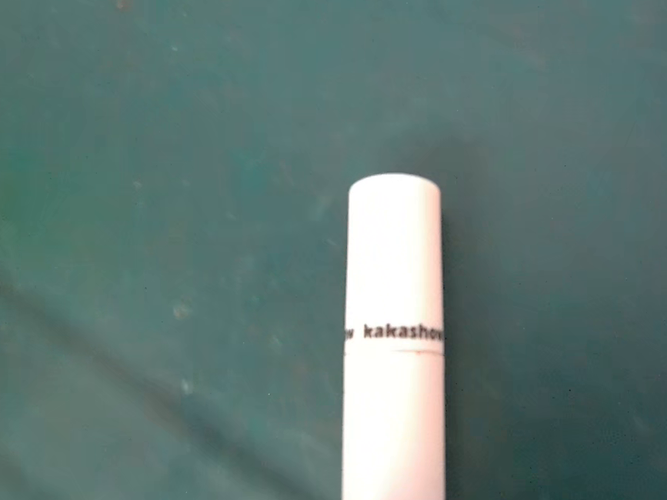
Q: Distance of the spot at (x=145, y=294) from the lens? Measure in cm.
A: 13.1 cm, roughly.
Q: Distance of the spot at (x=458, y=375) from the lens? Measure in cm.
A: 10.0 cm, roughly.
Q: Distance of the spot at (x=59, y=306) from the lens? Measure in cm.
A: 13.9 cm, roughly.
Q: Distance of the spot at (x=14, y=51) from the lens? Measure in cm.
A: 16.6 cm, roughly.
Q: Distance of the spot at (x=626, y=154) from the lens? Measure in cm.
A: 9.9 cm, roughly.
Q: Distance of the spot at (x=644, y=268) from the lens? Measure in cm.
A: 9.3 cm, roughly.
